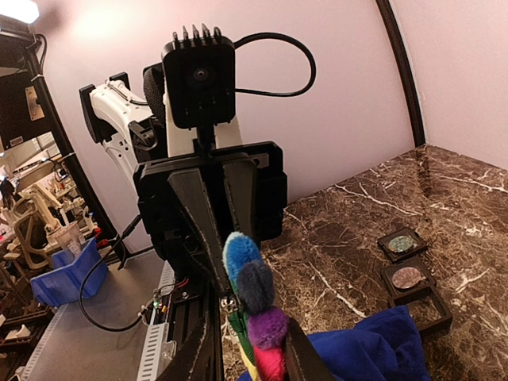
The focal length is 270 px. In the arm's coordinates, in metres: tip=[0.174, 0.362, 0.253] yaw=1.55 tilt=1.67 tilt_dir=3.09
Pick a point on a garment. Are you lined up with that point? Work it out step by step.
Garment: pixel (382, 349)
Spot straight below the gripper: (247, 328)
Gap right in the image ≈ 0.086 m
Gap up in the image ≈ 0.090 m (as if seen from straight overhead; perspective puts the point's pixel below the landing spot)
Image right, in the arm's axes = (cos(yaw), sin(yaw)) = (cos(1.55), sin(1.55)) = (0.021, 1.000)
Image up, in the arm's axes = (-sin(yaw), cos(yaw)) = (-1.000, 0.021)
Move = gap right × image right + gap up × image up = 0.086 × (0.021, 1.000) + 0.090 × (-1.000, 0.021) = (-0.088, 0.088) m
Target = tip + move = (0.174, 0.362) + (-0.088, 0.088) = (0.086, 0.450) m
Distance to move = √((-0.088)² + 0.088²) = 0.124 m
Lined up (within 0.02 m)? 0.124 ≥ 0.02, so no
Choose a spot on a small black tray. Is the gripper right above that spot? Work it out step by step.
Small black tray: pixel (421, 246)
Spot straight below the gripper: (247, 328)
Gap right in the image ≈ 0.229 m
Gap up in the image ≈ 0.257 m
Image right, in the arm's axes = (cos(yaw), sin(yaw)) = (cos(1.55), sin(1.55)) = (0.021, 1.000)
Image up, in the arm's axes = (-sin(yaw), cos(yaw)) = (-1.000, 0.021)
Move = gap right × image right + gap up × image up = 0.229 × (0.021, 1.000) + 0.257 × (-1.000, 0.021) = (-0.252, 0.234) m
Target = tip + move = (0.174, 0.362) + (-0.252, 0.234) = (-0.078, 0.596) m
Distance to move = √((-0.252)² + 0.234²) = 0.344 m
Lined up (within 0.02 m)? 0.344 ≥ 0.02, so no
